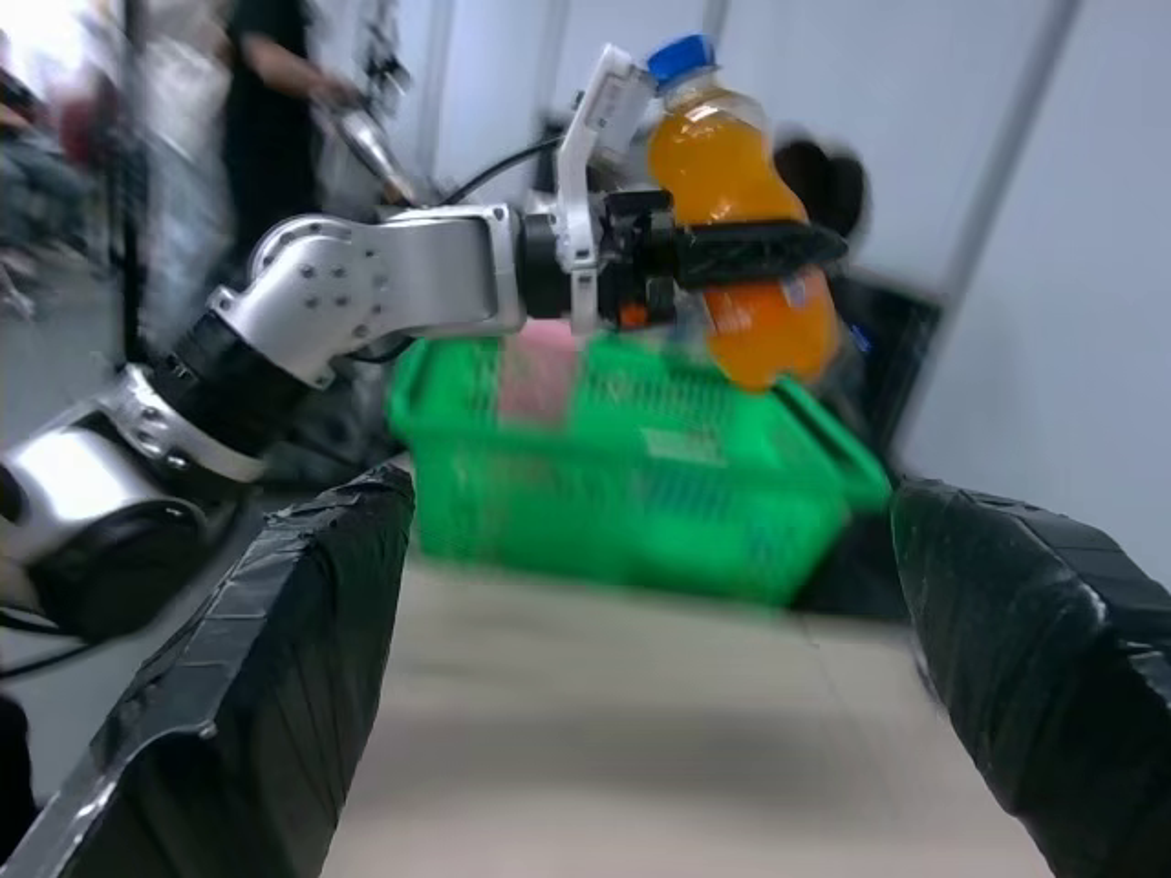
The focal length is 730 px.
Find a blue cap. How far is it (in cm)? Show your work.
Position in the image: (692, 53)
Edge pixels: (650, 72), (710, 45)
Size in the image = sqrt((710 - 650)^2 + (72 - 45)^2) = 66 px
Real size: about 3.0 cm
Distance = focal length * real size / size in the image = 730 * 3.0 / 66 = 33.2 cm
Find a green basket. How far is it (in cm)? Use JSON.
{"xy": [685, 483], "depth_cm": 59.1}
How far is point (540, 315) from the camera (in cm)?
34.9
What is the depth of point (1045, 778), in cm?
7.0
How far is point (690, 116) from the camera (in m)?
0.327
